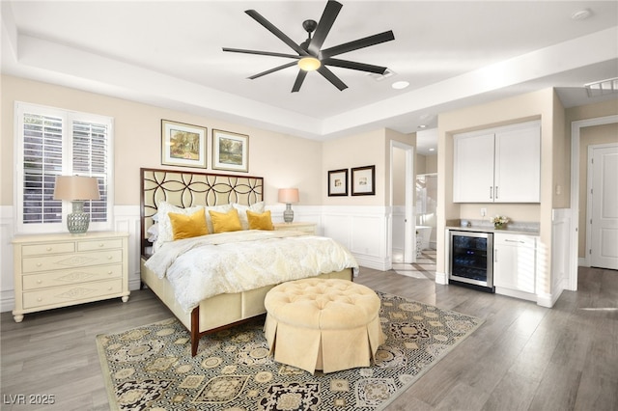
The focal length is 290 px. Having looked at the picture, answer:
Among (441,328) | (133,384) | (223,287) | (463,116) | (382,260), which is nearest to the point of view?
(133,384)

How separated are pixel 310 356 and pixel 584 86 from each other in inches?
169

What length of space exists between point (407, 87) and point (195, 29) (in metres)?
2.90

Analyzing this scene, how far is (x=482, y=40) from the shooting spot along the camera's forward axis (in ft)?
9.81

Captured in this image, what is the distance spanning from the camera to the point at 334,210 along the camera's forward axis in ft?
20.2

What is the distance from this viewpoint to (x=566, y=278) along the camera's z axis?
4.13 metres

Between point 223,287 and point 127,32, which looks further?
point 127,32

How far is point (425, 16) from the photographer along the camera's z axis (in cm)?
263

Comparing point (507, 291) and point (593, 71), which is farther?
point (507, 291)

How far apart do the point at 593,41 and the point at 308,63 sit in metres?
2.88

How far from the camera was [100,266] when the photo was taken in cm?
331

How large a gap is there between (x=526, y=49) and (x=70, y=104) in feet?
17.7

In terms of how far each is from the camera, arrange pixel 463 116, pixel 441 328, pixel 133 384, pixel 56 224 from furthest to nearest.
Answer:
pixel 463 116 > pixel 56 224 > pixel 441 328 > pixel 133 384

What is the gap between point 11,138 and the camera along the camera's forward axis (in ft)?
10.5

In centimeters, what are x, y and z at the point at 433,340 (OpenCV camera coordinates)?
(112, 121, 257)

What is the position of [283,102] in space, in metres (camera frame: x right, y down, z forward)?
(-0.43, -1.75, 4.86)

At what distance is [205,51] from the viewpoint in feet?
10.7

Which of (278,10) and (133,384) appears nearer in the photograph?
(133,384)

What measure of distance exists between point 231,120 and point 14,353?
12.5 feet

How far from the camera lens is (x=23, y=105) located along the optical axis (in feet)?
10.7

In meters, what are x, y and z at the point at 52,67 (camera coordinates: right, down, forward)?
(-2.76, -1.49, 3.07)

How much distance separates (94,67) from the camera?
130 inches

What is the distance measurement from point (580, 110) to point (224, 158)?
18.0 feet
